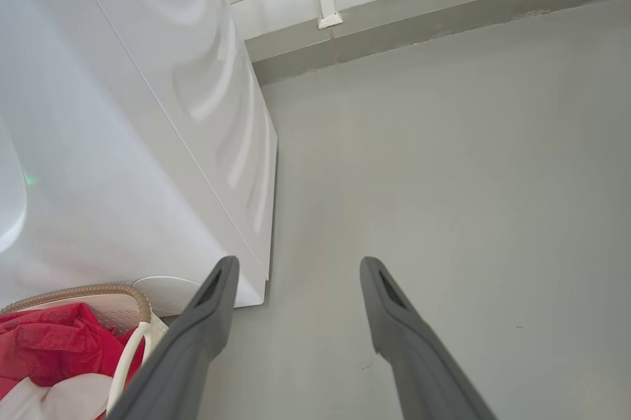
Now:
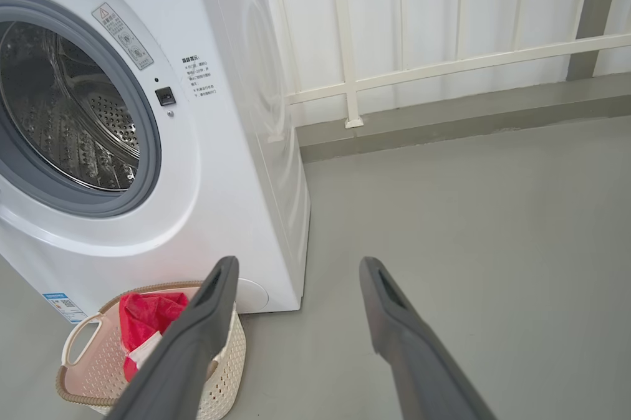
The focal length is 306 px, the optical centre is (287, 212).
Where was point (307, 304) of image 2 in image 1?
[276, 291]
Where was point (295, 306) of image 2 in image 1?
[256, 299]
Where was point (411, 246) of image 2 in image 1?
[419, 190]
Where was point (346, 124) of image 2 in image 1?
[320, 22]
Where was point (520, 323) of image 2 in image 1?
[593, 305]
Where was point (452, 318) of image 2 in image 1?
[489, 302]
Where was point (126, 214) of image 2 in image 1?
out of view
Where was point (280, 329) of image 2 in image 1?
[240, 331]
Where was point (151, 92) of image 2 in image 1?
out of view
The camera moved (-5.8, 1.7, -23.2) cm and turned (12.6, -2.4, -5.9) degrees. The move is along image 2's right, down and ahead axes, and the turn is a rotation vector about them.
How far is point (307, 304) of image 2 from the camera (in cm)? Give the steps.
In image 1: (276, 291)
Lens distortion: small
With the camera's turn undone = (276, 291) rotated by (-12.6, 2.4, 5.9) degrees = (276, 367)
Shift in y = 367 − 304 = 63 px
Pixels from centre = 367 − 212 = 155 px
Depth = (focal length × move down − pixels from centre × move ahead) ÷ shift = (306 × 1.7 − 155 × (-23.2)) ÷ 63 = (520.2 − (-3596)) ÷ 63 = 4116.2 ÷ 63 = 65.3 cm
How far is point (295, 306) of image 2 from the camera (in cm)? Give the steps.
In image 1: (256, 299)
Lens distortion: small
With the camera's turn undone = (256, 299) rotated by (-12.6, 2.4, 5.9) degrees = (253, 374)
Shift in y = 374 − 306 = 68 px
Pixels from centre = 374 − 212 = 162 px
Depth = (focal length × move down − pixels from centre × move ahead) ÷ shift = (306 × 1.7 − 162 × (-23.2)) ÷ 68 = (520.2 − (-3758.4)) ÷ 68 = 4278.6 ÷ 68 = 62.9 cm
